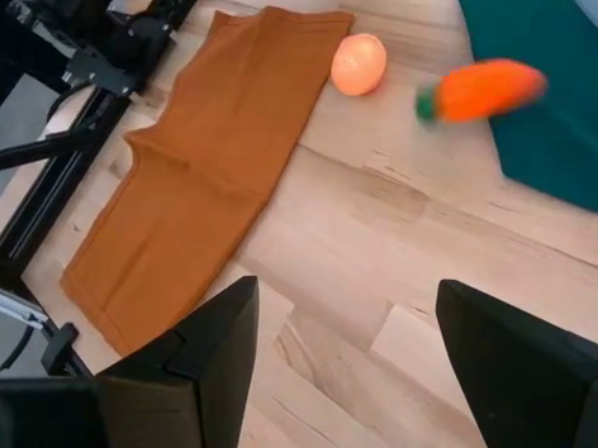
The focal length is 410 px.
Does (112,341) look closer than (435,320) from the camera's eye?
No

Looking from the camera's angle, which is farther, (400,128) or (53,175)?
(53,175)

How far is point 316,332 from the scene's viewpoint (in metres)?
0.355

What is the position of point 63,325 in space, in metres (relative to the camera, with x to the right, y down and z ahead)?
(-0.288, 0.125, 0.506)

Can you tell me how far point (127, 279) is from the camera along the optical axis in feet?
1.585

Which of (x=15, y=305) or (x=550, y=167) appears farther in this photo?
(x=15, y=305)

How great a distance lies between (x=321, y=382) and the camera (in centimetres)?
33.8

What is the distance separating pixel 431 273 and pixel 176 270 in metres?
0.267

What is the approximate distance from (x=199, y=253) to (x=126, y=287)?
11.1 centimetres

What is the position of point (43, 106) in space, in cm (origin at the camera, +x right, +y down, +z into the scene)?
(-52.1, -23.9, 84.5)

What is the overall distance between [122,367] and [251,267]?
0.349 meters

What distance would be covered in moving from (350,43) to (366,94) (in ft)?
0.167

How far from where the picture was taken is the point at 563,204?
29.7 cm

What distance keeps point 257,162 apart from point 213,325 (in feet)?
1.247

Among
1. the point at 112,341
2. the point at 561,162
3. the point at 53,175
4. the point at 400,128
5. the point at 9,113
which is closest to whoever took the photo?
the point at 561,162

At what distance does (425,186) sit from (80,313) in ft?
1.415

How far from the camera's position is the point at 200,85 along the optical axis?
1.757ft

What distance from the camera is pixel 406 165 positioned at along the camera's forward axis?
1.208ft

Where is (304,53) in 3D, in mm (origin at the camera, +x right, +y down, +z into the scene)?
(7, -194, 470)

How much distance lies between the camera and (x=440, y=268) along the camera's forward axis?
324 mm

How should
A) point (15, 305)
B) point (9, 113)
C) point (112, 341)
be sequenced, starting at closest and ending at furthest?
point (112, 341) → point (15, 305) → point (9, 113)

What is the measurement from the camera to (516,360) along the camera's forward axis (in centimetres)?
7.5

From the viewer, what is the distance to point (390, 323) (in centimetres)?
32.7
